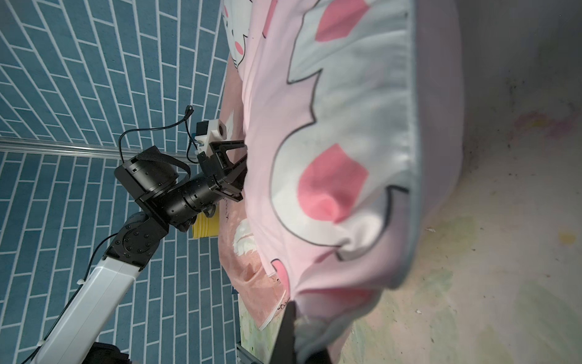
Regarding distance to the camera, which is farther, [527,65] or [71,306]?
[71,306]

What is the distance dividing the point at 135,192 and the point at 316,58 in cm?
36.3

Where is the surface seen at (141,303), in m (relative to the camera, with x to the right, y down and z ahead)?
(-0.507, 0.384, 0.695)

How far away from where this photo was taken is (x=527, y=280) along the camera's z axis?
145mm

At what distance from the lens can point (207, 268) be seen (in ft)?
2.720

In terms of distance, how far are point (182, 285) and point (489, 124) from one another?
3.012 feet

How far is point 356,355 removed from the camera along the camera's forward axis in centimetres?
27.3

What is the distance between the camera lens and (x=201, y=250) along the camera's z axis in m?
0.841

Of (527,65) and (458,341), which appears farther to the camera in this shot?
(458,341)

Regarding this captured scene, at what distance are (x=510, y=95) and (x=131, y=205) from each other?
39.82 inches

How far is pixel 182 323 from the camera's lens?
2.385 feet

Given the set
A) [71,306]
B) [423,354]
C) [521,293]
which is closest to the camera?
[521,293]

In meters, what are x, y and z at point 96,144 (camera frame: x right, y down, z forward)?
(-0.719, -0.128, 0.779)

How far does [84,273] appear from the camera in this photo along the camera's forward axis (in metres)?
0.659

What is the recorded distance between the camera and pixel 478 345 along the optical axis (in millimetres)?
166

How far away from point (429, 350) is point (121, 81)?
83.8cm

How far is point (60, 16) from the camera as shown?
0.446 m

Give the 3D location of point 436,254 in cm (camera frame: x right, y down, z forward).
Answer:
(14.0, 6.5, 19.7)

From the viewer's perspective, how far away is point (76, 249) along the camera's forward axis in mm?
669

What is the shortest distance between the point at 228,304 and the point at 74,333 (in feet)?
1.826

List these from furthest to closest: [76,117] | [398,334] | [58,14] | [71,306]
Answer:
[76,117] → [58,14] → [71,306] → [398,334]

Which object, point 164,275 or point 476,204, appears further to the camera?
point 164,275

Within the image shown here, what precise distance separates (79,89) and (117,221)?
1.341 feet
